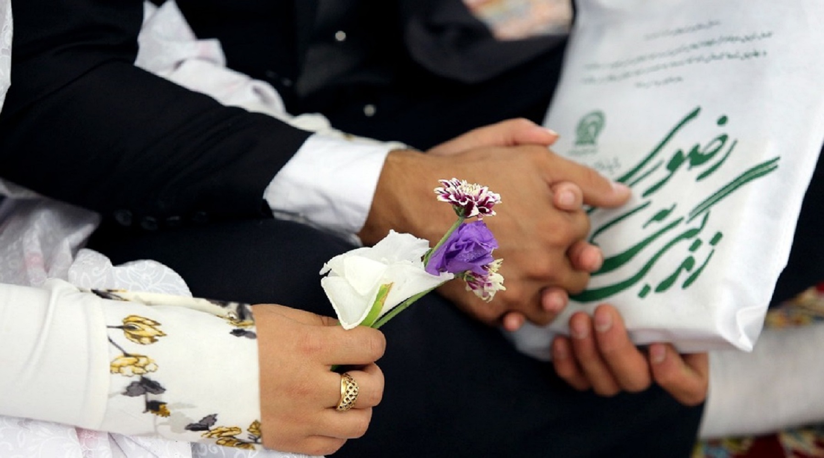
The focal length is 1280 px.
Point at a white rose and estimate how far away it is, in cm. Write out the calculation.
Position in the image: (375, 274)
Edges: (327, 297), (428, 249)
Size in the image = sqrt((428 - 327)**2 + (297 - 249)**2) = 112 px
Real size ~ 4.9 cm
Depth = focal length * real size / size in the image = 1280 * 4.9 / 112 = 56.0 cm
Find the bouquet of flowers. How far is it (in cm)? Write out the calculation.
Position in the image: (416, 262)
Edges: (332, 305), (500, 201)
Size in the image = sqrt((500 - 332)**2 + (305 - 201)**2) = 198 px
Real size ~ 8.7 cm
Depth = focal length * real size / size in the image = 1280 * 8.7 / 198 = 56.2 cm
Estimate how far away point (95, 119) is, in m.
0.721
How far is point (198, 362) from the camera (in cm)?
58.7
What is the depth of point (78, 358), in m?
0.575
